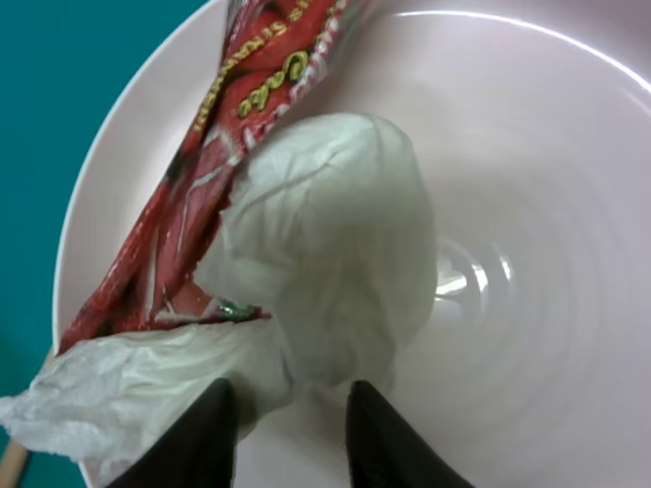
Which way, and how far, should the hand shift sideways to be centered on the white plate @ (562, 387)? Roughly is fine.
That's 7 cm right.

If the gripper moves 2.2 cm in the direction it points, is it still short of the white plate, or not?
No.

